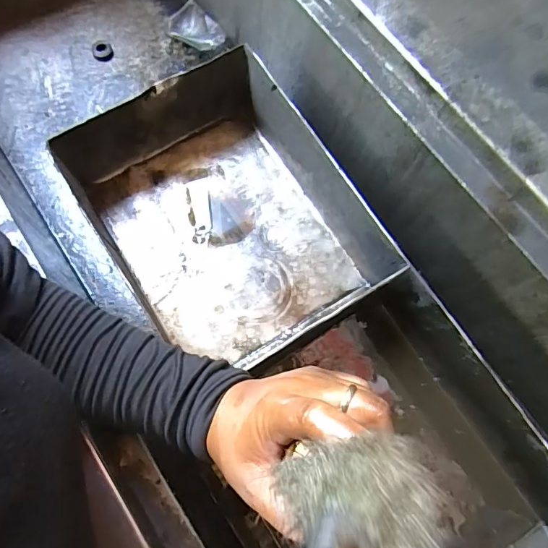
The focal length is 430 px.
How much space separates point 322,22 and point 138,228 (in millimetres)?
335

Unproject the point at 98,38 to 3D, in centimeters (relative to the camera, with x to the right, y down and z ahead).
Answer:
(-28.6, -37.6, 69.6)

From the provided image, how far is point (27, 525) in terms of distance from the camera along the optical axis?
0.550 ft

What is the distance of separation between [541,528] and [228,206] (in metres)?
0.535

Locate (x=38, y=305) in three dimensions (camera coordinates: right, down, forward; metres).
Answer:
(-0.160, 0.022, 0.278)

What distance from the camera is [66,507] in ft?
0.623

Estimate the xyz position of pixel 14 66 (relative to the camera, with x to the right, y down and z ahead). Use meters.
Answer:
(-0.412, -0.326, 0.668)

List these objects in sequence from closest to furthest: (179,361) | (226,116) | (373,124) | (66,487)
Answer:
(66,487) → (179,361) → (373,124) → (226,116)

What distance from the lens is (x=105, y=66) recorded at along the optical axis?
0.676 metres

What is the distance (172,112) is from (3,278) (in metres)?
0.378

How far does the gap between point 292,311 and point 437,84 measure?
293 millimetres

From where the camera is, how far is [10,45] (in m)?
0.686

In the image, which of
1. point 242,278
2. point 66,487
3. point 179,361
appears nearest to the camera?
point 66,487

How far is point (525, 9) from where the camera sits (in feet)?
1.545

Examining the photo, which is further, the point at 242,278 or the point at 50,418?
the point at 242,278

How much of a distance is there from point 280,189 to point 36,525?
520 millimetres

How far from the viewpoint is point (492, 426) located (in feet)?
1.652

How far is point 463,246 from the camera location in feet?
1.613

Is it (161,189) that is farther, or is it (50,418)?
(161,189)

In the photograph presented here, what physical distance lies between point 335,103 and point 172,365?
0.409m

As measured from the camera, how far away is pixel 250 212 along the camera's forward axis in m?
0.613

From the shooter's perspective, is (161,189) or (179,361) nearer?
(179,361)

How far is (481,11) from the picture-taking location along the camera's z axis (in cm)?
46.9
